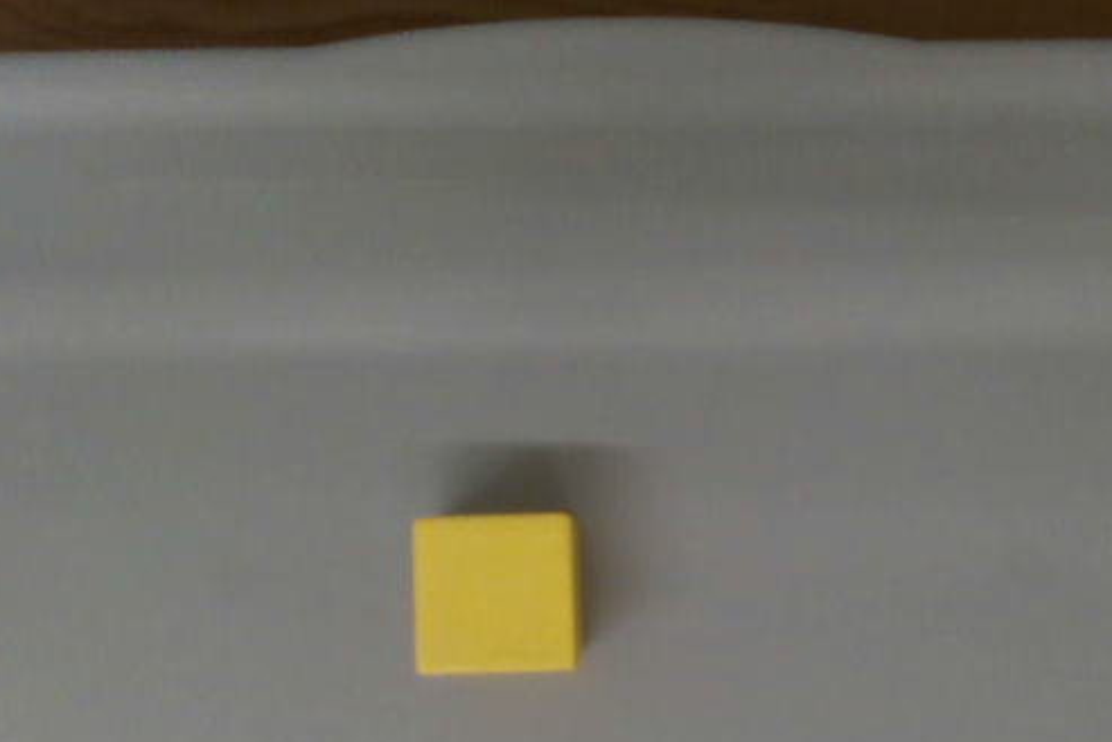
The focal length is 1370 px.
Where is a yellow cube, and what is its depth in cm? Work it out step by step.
Location: (495, 576)
Edge pixels: (416, 596), (576, 591)
Span in the image = √((576 - 416)² + (596 - 591)²) = 160 px
True span ≈ 4.4 cm
Distance from the camera = focal length · true span / span in the image = 1370 · 4.4 / 160 = 37.7 cm
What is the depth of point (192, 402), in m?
0.419
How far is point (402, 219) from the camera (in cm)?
41.9
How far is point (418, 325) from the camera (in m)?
0.419
